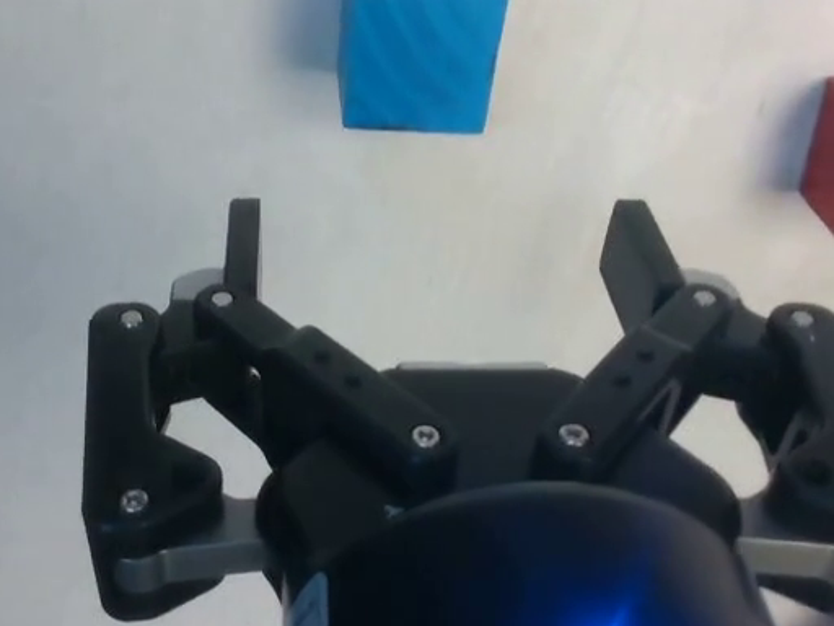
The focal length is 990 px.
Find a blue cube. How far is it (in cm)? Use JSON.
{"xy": [422, 15], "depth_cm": 31.7}
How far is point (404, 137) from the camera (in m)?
0.396
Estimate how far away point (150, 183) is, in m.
0.408
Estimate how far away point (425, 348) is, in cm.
46.2
